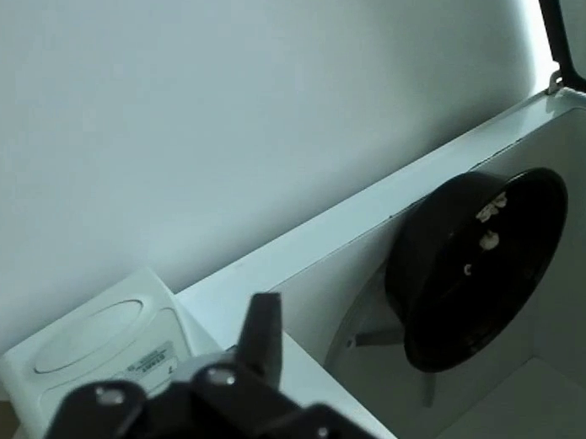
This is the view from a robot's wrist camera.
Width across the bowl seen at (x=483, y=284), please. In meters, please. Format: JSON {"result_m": 0.161}
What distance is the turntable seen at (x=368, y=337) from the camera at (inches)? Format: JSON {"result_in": 20.5}
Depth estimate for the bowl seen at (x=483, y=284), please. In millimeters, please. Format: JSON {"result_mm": 547}
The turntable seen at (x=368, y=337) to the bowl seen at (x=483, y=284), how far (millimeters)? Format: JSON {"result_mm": 115}
